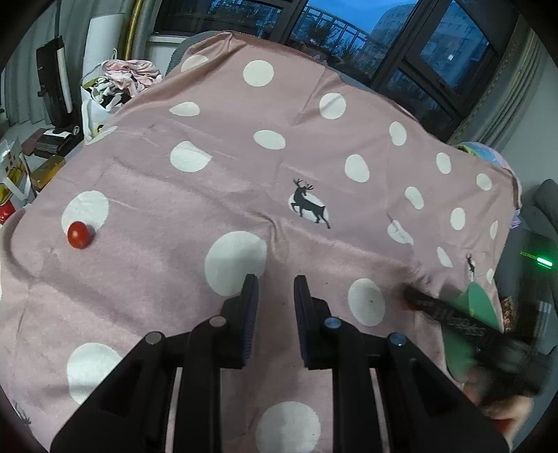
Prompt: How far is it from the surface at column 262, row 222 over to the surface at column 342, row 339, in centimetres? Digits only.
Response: 18.3

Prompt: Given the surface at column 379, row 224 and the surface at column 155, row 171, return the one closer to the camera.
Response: surface at column 155, row 171

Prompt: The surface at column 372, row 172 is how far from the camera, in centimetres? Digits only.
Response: 45.0

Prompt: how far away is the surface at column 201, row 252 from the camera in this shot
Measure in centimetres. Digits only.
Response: 20.9

